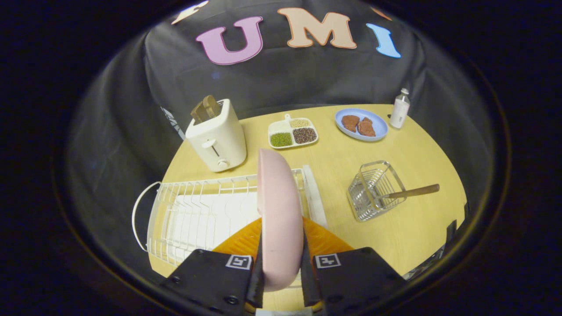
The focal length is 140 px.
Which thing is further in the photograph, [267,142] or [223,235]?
[267,142]

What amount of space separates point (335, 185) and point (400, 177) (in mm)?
211

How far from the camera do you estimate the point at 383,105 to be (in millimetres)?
635

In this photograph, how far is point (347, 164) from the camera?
38.0 centimetres

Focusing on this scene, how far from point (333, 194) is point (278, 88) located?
61.1cm

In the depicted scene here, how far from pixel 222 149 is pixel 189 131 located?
0.103 metres

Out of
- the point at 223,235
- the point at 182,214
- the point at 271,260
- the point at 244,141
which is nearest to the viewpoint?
the point at 271,260

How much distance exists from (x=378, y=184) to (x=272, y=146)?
1.088 ft

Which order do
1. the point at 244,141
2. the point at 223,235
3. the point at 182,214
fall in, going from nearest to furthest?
the point at 223,235, the point at 182,214, the point at 244,141

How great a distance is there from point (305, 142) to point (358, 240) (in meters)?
0.342

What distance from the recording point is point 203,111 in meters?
0.336

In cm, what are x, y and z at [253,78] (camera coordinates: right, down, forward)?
(-15.2, -46.5, 55.4)

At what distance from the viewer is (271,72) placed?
0.540 meters

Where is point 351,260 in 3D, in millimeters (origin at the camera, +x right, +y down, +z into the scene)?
(36, 60, 54)

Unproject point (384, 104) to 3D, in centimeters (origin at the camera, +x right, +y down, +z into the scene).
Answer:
(61.0, -41.6, 65.0)

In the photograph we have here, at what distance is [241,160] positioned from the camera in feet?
1.340

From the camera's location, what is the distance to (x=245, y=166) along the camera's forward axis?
422 millimetres

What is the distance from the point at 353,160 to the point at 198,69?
78.8cm

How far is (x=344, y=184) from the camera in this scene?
13.23 inches

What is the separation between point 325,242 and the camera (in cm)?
8.5

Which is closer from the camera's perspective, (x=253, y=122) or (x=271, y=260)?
(x=271, y=260)

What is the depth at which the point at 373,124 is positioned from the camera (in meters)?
0.485
